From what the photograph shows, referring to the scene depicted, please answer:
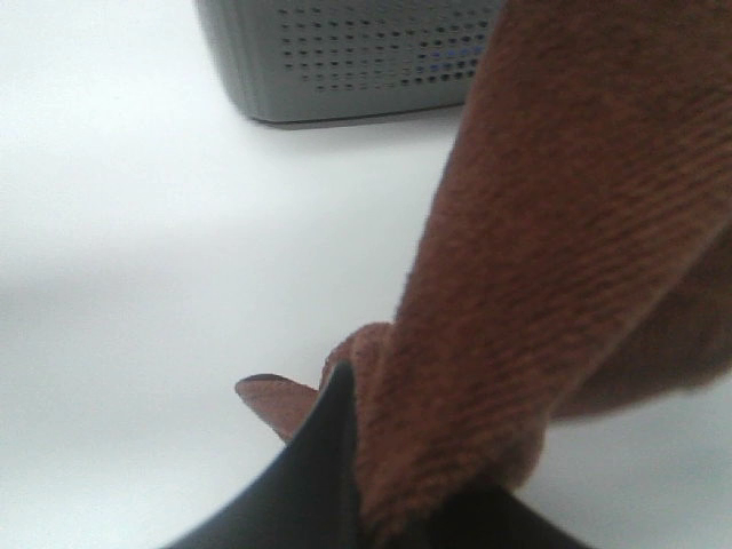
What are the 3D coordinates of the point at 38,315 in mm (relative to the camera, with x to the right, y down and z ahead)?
(-143, 26, 252)

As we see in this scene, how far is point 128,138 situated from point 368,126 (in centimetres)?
13.3

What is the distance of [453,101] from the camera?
13.32 inches

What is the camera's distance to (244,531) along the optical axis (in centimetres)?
6.2

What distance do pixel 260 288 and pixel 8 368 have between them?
0.107 metres

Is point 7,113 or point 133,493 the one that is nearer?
point 133,493

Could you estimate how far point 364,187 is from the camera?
0.312 metres

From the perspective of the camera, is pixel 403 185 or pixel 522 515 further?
pixel 403 185

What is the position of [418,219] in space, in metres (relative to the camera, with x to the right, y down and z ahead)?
(0.028, -0.019, 0.305)

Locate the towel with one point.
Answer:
(538,228)

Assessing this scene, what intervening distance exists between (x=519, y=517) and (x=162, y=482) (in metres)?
0.191

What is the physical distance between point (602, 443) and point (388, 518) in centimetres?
21.2

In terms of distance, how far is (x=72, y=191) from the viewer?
0.288 metres

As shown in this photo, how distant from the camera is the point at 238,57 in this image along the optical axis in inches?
11.00

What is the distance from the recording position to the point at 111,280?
266mm

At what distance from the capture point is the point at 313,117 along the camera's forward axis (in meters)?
0.320

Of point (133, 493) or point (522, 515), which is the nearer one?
point (522, 515)

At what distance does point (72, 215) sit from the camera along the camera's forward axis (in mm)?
281
